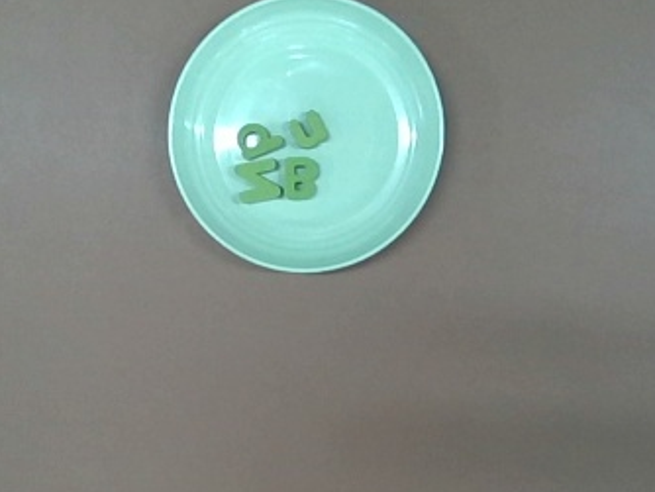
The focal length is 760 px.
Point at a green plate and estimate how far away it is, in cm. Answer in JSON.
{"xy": [302, 69], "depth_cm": 56.2}
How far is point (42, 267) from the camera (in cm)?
59.6
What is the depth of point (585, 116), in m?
0.563
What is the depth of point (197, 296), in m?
0.594
